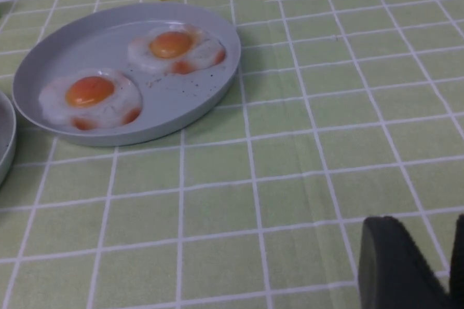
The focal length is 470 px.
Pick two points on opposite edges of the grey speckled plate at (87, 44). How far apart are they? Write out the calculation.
Physical span ≈ 18.5 cm
Opposite edges: (13, 100), (240, 49)
Span in pixels = √((240 - 13)² + (100 - 49)²) = 233 px
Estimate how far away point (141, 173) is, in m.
0.323
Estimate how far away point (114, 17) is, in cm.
45.5
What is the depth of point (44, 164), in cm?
33.8
